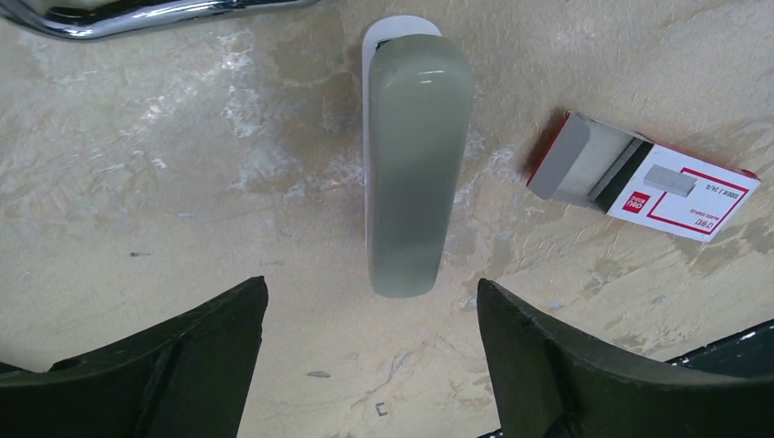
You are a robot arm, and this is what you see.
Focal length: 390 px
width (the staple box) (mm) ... 39
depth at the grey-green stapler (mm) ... 117
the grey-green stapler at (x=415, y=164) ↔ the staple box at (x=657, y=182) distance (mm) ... 127
